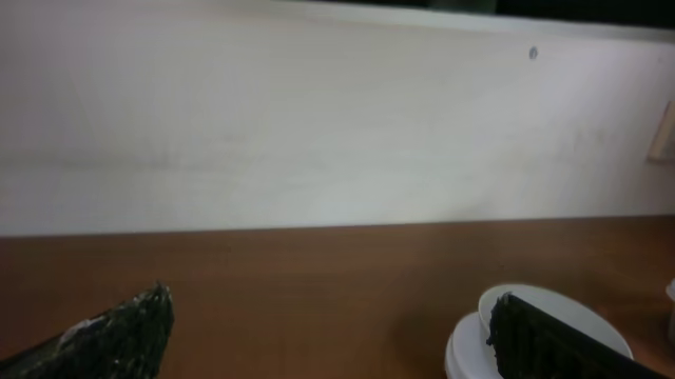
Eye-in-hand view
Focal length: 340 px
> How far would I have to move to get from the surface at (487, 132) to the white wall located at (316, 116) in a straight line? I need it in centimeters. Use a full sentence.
From the surface at (487, 132) to the white wall located at (316, 116) it is 32.9 cm.
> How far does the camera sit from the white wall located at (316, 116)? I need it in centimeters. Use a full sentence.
The white wall located at (316, 116) lies at roughly 58.1 cm from the camera.
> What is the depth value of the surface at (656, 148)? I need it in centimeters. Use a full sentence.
The distance between the lens and the surface at (656, 148) is 73.4 cm.
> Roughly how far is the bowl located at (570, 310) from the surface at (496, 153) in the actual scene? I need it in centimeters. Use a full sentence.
The direct distance between the bowl located at (570, 310) and the surface at (496, 153) works out to 38.9 cm.
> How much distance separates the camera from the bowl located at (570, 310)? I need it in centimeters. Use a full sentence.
Relative to the camera, the bowl located at (570, 310) sits at a depth of 34.2 cm.
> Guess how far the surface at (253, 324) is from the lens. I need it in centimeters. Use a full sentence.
The range from the camera to the surface at (253, 324) is 40.6 cm.
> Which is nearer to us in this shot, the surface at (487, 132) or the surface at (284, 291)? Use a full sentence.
Looking at the surface at (487, 132) and the surface at (284, 291), the camera sits closer to the surface at (284, 291).
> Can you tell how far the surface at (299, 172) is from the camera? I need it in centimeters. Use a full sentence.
In this image, the depth of the surface at (299, 172) is roughly 61.2 cm.
